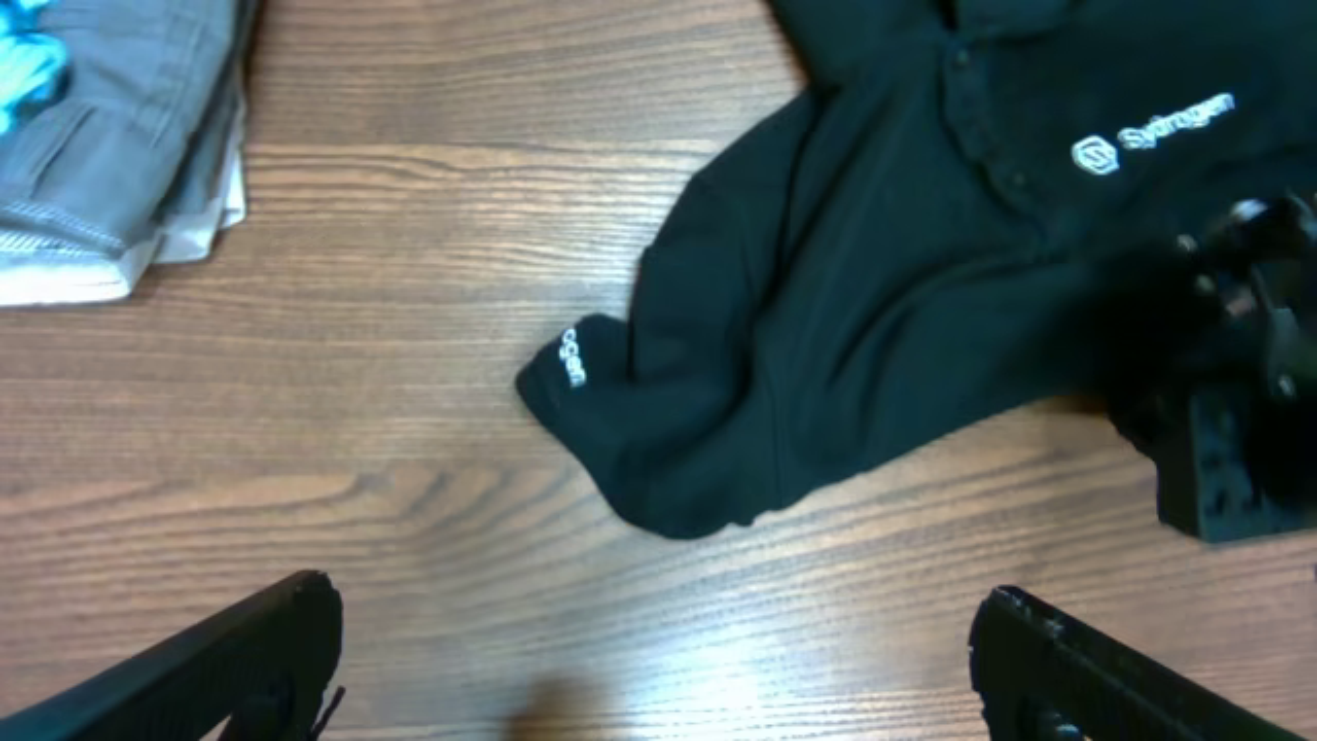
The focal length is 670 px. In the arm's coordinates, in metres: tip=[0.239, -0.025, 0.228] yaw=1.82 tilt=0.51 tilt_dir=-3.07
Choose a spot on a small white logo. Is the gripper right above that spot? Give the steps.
Small white logo: pixel (568, 353)
Spot straight below the gripper: (612, 465)
Gap right in the image ≈ -0.022 m
Gap up in the image ≈ 0.053 m
Image right, in the arm's axes = (cos(yaw), sin(yaw)) = (cos(1.82), sin(1.82)) = (-0.247, 0.969)
Image up, in the arm's axes = (-sin(yaw), cos(yaw)) = (-0.969, -0.247)
Move = gap right × image right + gap up × image up = -0.022 × (-0.247, 0.969) + 0.053 × (-0.969, -0.247) = (-0.046, -0.034) m
Target = tip + move = (0.239, -0.025) + (-0.046, -0.034) = (0.193, -0.059) m
Distance to move = √((-0.046)² + (-0.034)²) = 0.057 m
Lined up (within 0.02 m)? 0.057 ≥ 0.02, so no
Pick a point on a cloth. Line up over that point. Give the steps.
Cloth: pixel (908, 258)
Spot straight below the gripper: (612, 465)
Gap right in the image ≈ 0.147 m
Gap up in the image ≈ 0.104 m
Image right, in the arm's axes = (cos(yaw), sin(yaw)) = (cos(1.82), sin(1.82)) = (-0.247, 0.969)
Image up, in the arm's axes = (-sin(yaw), cos(yaw)) = (-0.969, -0.247)
Move = gap right × image right + gap up × image up = 0.147 × (-0.247, 0.969) + 0.104 × (-0.969, -0.247) = (-0.137, 0.117) m
Target = tip + move = (0.239, -0.025) + (-0.137, 0.117) = (0.102, 0.092) m
Distance to move = √((-0.137)² + 0.117²) = 0.180 m
Lined up before the move (within 0.02 m)? 0.180 ≥ 0.02, so no
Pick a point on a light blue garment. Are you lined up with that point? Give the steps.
Light blue garment: pixel (33, 54)
Spot straight below the gripper: (612, 465)
Gap right in the image ≈ -0.220 m
Gap up in the image ≈ 0.158 m
Image right, in the arm's axes = (cos(yaw), sin(yaw)) = (cos(1.82), sin(1.82)) = (-0.247, 0.969)
Image up, in the arm's axes = (-sin(yaw), cos(yaw)) = (-0.969, -0.247)
Move = gap right × image right + gap up × image up = -0.220 × (-0.247, 0.969) + 0.158 × (-0.969, -0.247) = (-0.099, -0.252) m
Target = tip + move = (0.239, -0.025) + (-0.099, -0.252) = (0.140, -0.277) m
Distance to move = √((-0.099)² + (-0.252)²) = 0.271 m
Lined up (within 0.02 m)? 0.271 ≥ 0.02, so no
